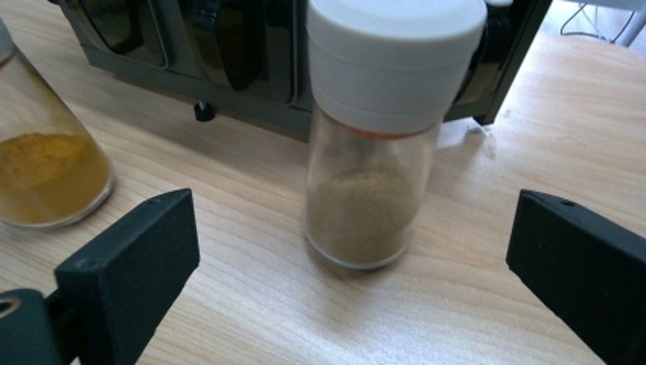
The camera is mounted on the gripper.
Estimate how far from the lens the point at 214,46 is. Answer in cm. Roughly 18.0 cm from the viewpoint.
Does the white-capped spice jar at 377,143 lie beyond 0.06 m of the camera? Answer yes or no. Yes.
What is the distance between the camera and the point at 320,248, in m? The point at 320,248 sits about 0.183 m away.
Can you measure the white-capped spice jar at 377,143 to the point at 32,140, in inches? 6.8 in
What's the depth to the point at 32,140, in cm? That's 16.8 cm.
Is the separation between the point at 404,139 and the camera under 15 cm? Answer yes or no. Yes.
